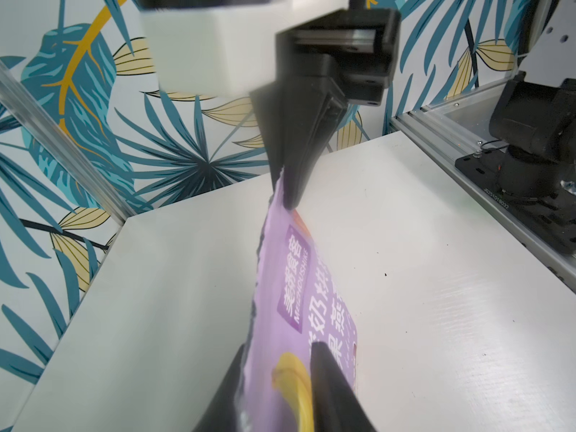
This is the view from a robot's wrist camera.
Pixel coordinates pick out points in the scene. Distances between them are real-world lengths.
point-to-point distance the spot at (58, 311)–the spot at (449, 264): 0.658 meters
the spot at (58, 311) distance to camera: 0.441 meters
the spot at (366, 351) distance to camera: 0.275 meters
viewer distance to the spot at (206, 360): 0.315 meters
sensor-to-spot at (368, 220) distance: 0.404 meters
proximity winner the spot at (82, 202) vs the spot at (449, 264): the spot at (449, 264)
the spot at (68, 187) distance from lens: 0.532 meters
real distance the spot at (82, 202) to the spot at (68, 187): 0.041 meters
